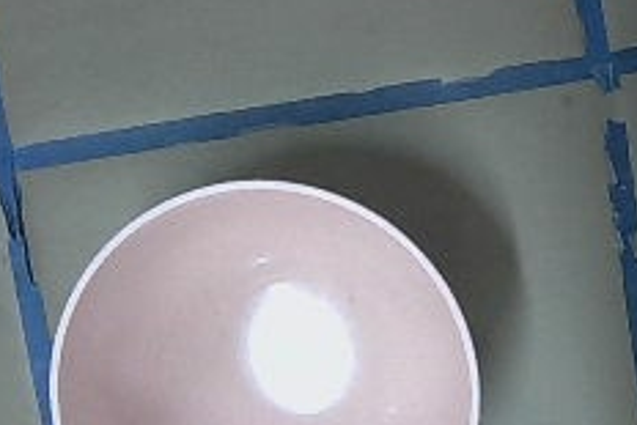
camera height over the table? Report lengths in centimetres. 49.8 centimeters
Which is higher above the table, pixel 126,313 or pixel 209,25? pixel 126,313
